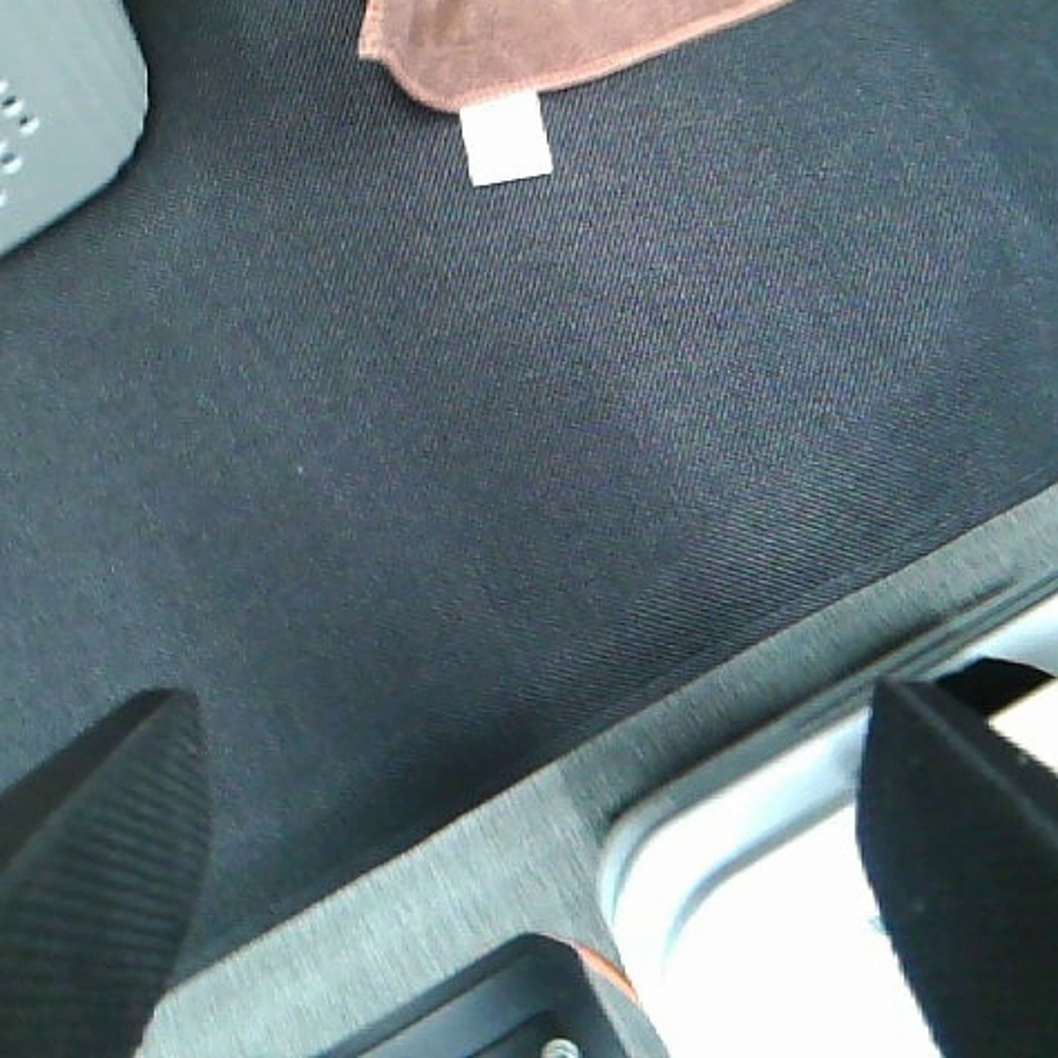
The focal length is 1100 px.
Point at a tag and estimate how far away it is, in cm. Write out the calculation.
Position in the image: (507, 139)
Edge pixels: (496, 98), (513, 182)
Apparent span = √((513 − 496)² + (182 − 98)²) = 86 px
True span ≈ 2.8 cm
Depth = focal length × true span / apparent span = 1100 × 2.8 / 86 = 35.8 cm
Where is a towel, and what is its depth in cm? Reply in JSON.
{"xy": [536, 32], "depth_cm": 36.3}
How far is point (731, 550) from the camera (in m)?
0.338
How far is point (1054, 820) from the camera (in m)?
0.088
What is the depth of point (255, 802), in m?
0.320
